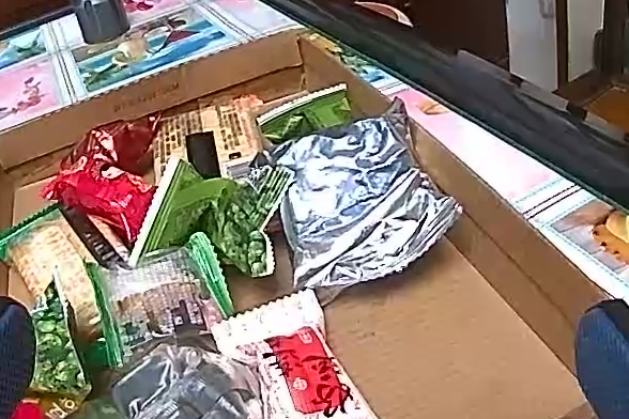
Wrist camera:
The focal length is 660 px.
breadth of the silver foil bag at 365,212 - 5.9 centimeters
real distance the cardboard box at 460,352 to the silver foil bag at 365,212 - 6.3 centimeters
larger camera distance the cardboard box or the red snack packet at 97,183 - the red snack packet
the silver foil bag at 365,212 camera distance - 24.3 centimeters
